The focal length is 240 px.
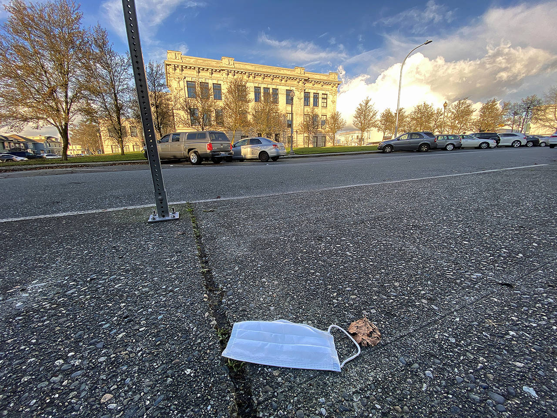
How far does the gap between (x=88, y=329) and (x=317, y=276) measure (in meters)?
1.24

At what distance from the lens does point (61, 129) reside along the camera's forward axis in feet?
58.7

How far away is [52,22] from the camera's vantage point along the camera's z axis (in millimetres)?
16078

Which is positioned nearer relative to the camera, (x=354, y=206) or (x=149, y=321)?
(x=149, y=321)

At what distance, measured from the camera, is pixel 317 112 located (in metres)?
46.0

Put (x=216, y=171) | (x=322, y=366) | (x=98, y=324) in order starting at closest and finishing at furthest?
(x=322, y=366), (x=98, y=324), (x=216, y=171)

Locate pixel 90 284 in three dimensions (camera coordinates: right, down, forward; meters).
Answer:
(-1.19, 0.48, 1.52)

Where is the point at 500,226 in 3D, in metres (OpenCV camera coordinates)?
(2.18, 0.17, 2.34)

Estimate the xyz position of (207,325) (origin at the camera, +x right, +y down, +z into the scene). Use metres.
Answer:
(-0.34, 0.56, 1.16)

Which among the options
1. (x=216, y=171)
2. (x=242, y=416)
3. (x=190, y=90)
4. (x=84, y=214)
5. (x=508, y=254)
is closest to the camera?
(x=242, y=416)

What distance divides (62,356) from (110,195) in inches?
156

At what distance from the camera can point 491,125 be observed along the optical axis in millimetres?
44438

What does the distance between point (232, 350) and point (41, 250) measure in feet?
6.87

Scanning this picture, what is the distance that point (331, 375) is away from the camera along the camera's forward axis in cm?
91

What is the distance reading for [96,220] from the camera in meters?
2.78

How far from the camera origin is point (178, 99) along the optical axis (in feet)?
96.5

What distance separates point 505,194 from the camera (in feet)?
11.7

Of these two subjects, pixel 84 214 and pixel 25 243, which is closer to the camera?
pixel 25 243

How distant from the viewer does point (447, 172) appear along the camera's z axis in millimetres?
6168

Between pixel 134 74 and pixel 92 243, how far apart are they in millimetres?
1647

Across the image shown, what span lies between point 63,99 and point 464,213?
80.2ft

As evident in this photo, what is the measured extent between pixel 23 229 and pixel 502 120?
6594 centimetres

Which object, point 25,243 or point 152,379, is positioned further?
point 25,243
